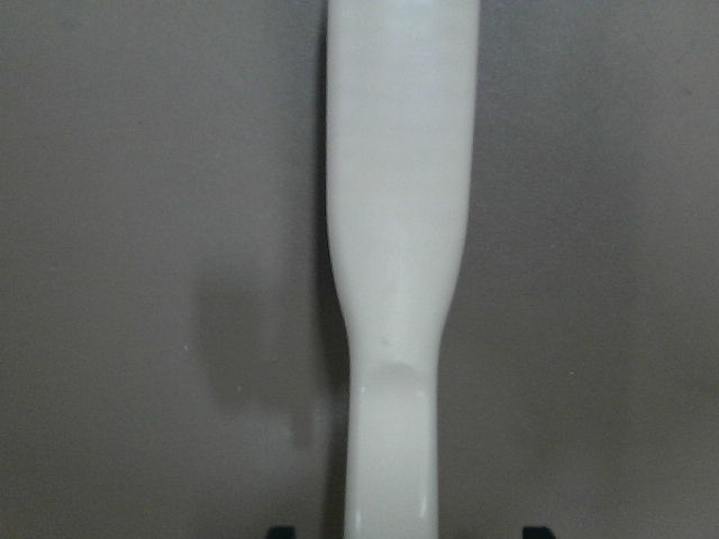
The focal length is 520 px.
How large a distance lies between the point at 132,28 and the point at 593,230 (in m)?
0.19

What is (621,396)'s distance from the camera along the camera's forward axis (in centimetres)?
20.1

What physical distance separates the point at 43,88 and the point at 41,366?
0.11 m

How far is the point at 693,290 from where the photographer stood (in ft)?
0.65

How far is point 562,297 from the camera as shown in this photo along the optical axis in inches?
7.80

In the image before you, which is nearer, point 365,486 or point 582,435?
point 365,486

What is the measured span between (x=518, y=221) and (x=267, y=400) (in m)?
0.12

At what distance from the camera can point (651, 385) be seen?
20.0cm

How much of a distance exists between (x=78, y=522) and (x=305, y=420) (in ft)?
0.33

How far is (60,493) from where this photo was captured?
207 mm

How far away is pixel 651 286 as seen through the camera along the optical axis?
0.647ft

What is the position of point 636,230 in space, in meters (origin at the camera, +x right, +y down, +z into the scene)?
(0.104, -0.014, 0.195)

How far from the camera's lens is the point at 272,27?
0.624 ft

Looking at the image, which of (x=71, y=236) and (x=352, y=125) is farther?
(x=71, y=236)

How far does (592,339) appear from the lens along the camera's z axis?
19.9 centimetres

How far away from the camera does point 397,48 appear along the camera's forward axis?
5.93 inches

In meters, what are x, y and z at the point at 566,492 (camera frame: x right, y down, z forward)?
(0.081, 0.088, 0.204)

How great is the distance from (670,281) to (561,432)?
7.1 centimetres

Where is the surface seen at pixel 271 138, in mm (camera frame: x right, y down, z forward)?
(-33, -48, 194)

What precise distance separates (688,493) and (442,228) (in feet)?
0.50
